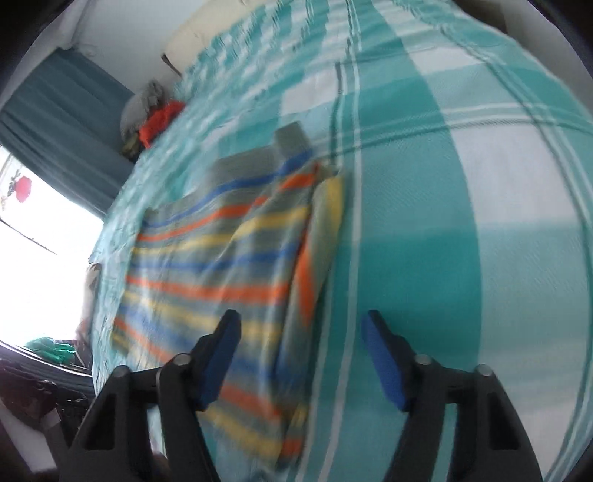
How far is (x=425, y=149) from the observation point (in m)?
0.123

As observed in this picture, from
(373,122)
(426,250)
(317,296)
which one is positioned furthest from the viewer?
(373,122)

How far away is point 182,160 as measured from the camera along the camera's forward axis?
36.2 cm

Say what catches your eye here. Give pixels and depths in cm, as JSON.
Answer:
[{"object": "cloth", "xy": [215, 267], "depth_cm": 19.2}]

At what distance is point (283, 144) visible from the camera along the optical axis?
17.5cm

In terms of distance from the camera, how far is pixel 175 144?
22.13 inches

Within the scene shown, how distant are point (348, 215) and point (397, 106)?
110mm

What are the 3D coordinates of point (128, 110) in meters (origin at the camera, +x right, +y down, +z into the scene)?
(-1.572, -1.327, 1.330)

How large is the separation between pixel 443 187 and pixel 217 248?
18.5 cm

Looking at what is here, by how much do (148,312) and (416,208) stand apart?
1.056ft

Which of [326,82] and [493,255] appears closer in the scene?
[493,255]

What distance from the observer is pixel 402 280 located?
11.1 centimetres

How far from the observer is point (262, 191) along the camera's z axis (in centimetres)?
18.5

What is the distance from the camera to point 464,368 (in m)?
0.076

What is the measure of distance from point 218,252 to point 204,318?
6.0 cm

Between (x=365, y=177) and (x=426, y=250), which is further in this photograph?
(x=365, y=177)

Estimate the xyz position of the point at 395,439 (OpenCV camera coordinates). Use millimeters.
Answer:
(50, 95, 81)

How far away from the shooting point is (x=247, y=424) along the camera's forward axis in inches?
4.95
